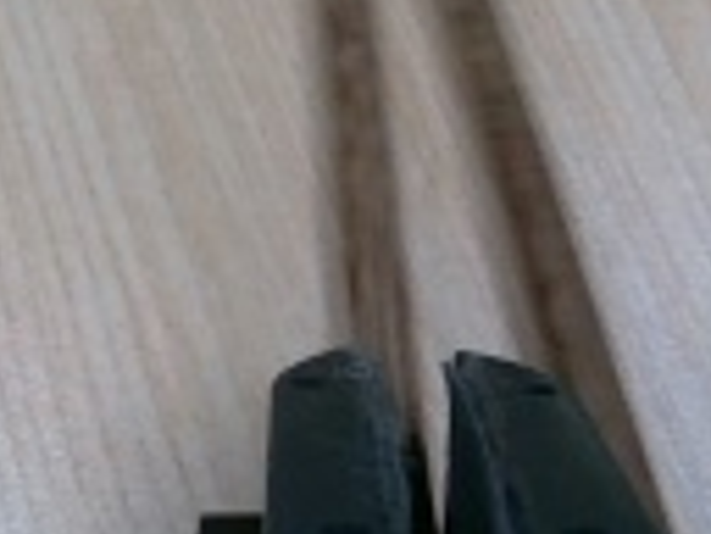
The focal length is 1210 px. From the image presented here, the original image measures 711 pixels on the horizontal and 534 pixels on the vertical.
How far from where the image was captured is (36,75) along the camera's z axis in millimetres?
134

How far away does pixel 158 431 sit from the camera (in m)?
0.114

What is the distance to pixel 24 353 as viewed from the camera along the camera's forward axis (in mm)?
117

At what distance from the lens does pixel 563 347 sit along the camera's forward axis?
0.396 ft

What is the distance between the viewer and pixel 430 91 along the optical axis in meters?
0.136

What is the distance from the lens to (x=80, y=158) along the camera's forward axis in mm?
129

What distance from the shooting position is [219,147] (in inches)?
5.14

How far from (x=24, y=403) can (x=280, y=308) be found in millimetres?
27

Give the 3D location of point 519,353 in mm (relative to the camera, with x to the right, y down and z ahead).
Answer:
(16, 9, 120)

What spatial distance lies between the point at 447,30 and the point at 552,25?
0.012 m

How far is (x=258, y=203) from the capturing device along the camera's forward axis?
12.7 centimetres

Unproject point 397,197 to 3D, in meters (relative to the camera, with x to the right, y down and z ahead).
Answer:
(0.004, -0.007, 0.129)

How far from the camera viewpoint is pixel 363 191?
12.9cm

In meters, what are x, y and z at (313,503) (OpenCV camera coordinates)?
(-0.003, 0.016, 0.080)
